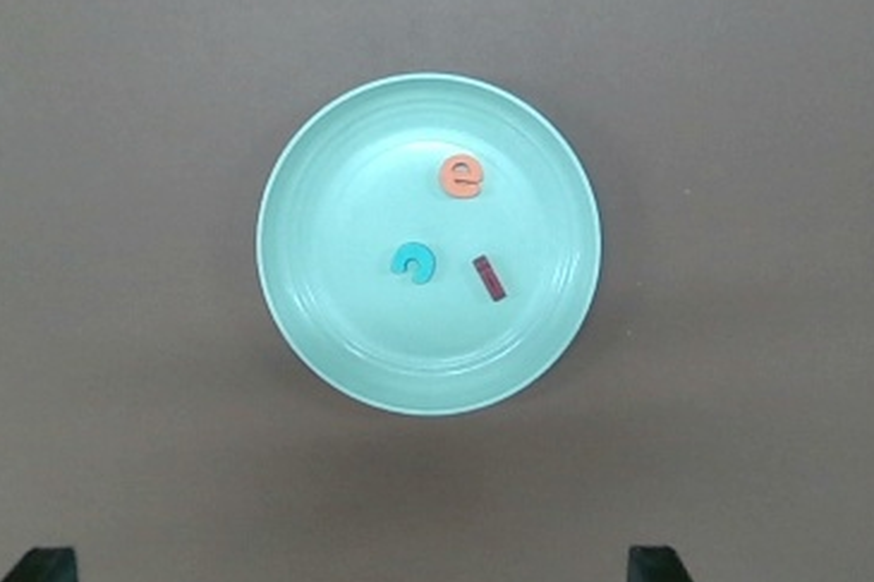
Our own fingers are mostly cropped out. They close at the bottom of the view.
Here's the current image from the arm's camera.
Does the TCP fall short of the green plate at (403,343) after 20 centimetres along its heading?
yes

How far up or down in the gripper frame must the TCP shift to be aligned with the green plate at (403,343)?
down 4.8 centimetres

